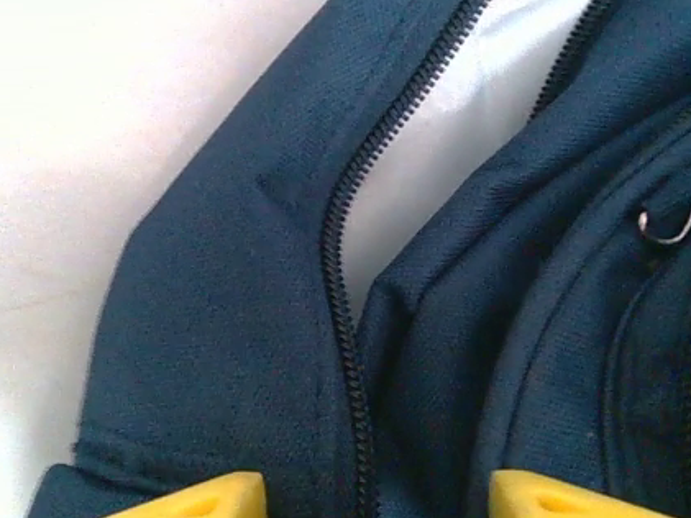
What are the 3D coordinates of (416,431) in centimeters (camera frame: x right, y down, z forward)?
(1.5, 3.6, 13.3)

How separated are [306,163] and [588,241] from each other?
6.4cm

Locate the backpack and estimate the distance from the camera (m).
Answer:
(217, 333), 0.109 m

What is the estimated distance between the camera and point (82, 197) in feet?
0.432

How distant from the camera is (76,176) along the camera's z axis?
0.131m

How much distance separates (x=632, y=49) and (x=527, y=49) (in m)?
0.024

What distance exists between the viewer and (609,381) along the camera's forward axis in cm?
12.8

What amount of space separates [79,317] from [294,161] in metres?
0.057

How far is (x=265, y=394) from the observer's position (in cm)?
10.3

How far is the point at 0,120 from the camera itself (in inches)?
4.91

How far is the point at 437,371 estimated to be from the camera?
5.28 inches

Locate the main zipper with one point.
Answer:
[353,364]

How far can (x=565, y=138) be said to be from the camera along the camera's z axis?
0.469 feet

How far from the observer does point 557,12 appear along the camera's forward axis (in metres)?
0.154

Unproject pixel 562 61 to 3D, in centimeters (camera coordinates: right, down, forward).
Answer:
(5.3, -4.8, 15.6)

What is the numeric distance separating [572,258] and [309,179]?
59 mm

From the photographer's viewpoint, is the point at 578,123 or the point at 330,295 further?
the point at 578,123

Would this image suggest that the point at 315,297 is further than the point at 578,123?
No
